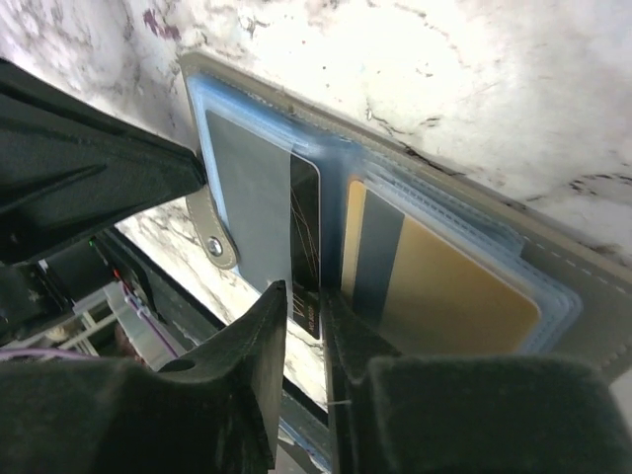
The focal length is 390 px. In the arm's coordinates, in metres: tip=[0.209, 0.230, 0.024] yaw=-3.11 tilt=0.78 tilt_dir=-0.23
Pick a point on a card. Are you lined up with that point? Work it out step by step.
Card: pixel (433, 301)
Going straight down, the gripper lands at: (306, 288)
Gap right in the picture ≈ 0.049 m
Gap up in the picture ≈ 0.027 m (measured in the arm's xy plane; from this camera angle, the point appears below the landing spot)
Picture right, in the arm's axes = (cos(yaw), sin(yaw)) = (cos(-3.11), sin(-3.11)) = (-1.000, -0.032)
Picture up, in the arm's axes = (-sin(yaw), cos(yaw)) = (0.032, -1.000)
Move = gap right × picture right + gap up × picture up = 0.049 × (-1.000, -0.032) + 0.027 × (0.032, -1.000) = (-0.048, -0.029) m
New position = tip + move = (0.209, 0.230) + (-0.048, -0.029) = (0.161, 0.201) m
Distance to move = √((-0.048)² + (-0.029)²) = 0.056 m
Lined up (within 0.02 m)? 0.056 ≥ 0.02, so no
